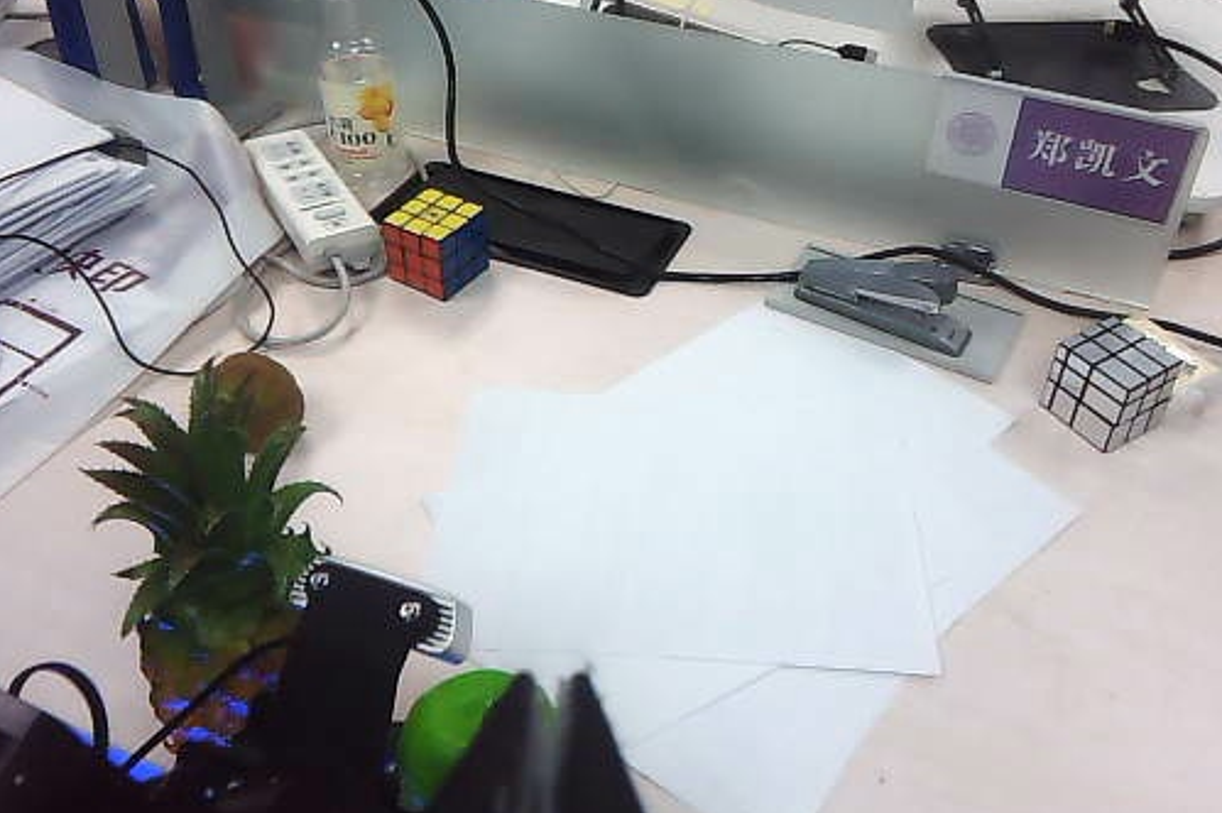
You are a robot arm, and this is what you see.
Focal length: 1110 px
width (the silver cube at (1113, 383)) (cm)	8.7
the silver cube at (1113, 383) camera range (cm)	73.4
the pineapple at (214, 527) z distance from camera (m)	0.455
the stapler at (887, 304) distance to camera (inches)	33.6
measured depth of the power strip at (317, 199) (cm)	91.1
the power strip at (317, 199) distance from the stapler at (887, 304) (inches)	18.3
